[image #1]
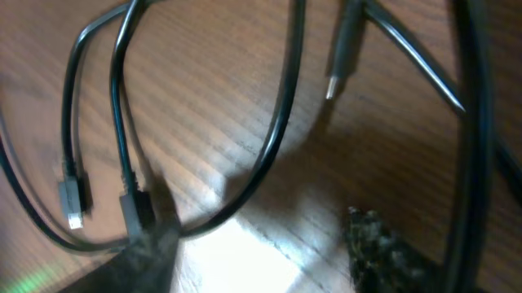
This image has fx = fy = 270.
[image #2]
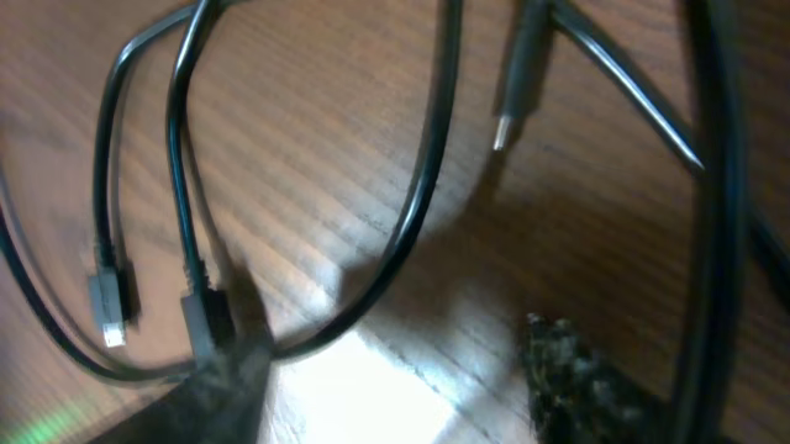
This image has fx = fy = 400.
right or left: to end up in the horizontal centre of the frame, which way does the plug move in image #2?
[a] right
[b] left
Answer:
[a] right
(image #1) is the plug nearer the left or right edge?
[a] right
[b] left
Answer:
[b] left
